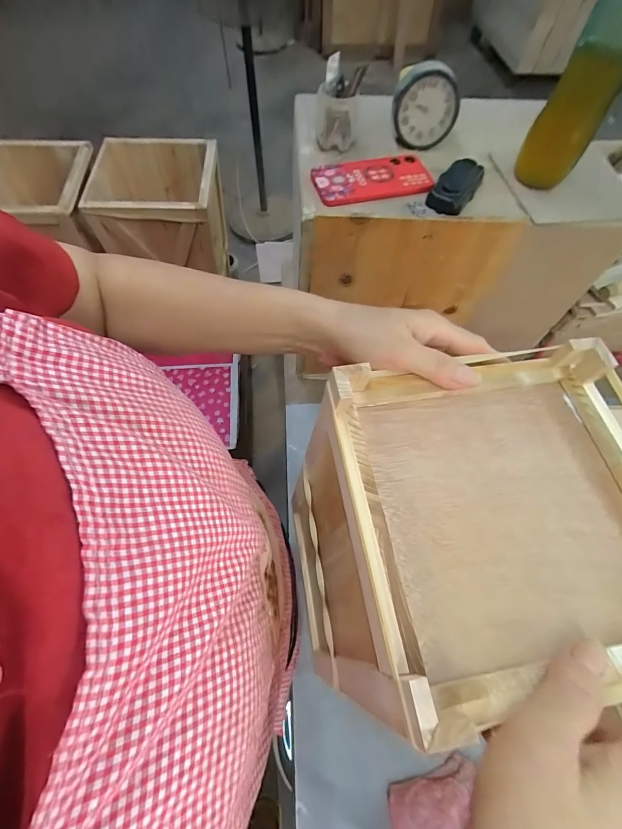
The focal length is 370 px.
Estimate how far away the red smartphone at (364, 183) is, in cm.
51.6
